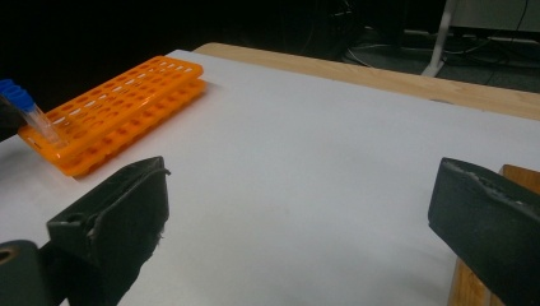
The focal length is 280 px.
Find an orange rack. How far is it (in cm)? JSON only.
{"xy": [99, 121], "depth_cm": 35.9}
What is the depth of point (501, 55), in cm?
156.7
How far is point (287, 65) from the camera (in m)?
0.539
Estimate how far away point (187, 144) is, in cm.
37.2
